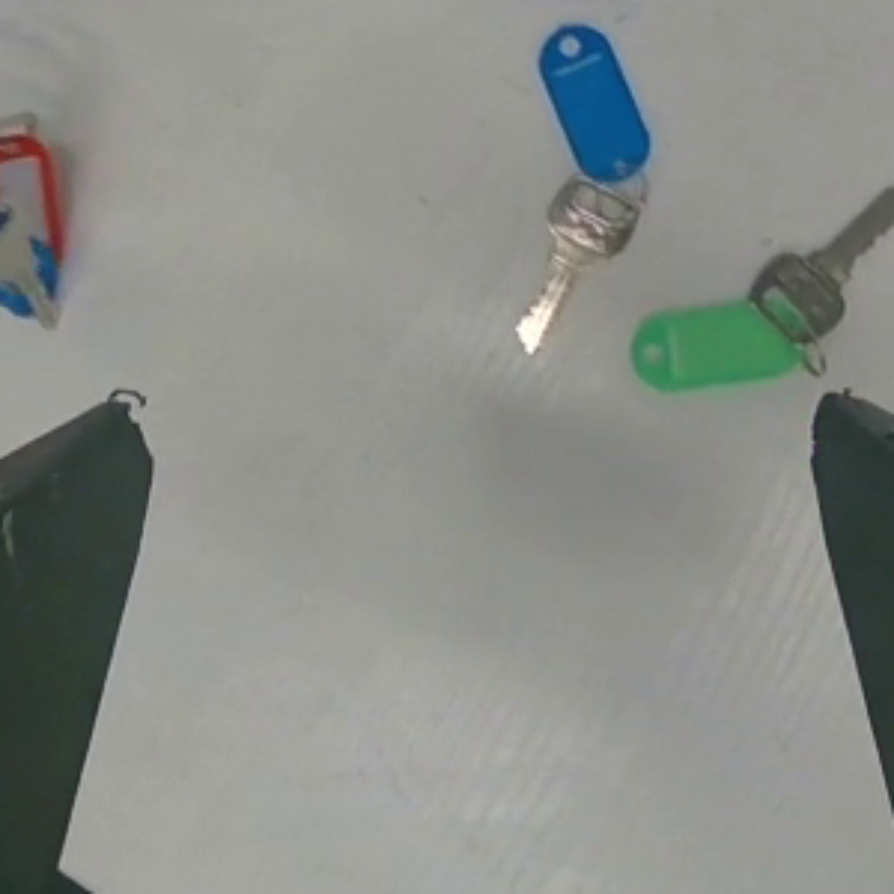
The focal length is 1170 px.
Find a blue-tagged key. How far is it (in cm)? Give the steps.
Pixel: (582, 75)
Edges: (563, 27), (625, 179)
Apparent size = √((625 − 563)² + (179 − 27)²) = 164 px
Physical size ≈ 4.9 cm
Distance = focal length × physical size / apparent size = 1170 × 4.9 / 164 = 35.0 cm
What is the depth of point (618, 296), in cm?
33.4
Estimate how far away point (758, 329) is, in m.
0.326
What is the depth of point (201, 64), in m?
0.356
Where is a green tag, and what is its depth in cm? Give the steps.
Pixel: (695, 347)
Edges: (632, 359), (782, 334)
Apparent size = √((782 − 632)² + (359 − 334)²) = 152 px
Physical size ≈ 4.2 cm
Distance = focal length × physical size / apparent size = 1170 × 4.2 / 152 = 32.3 cm
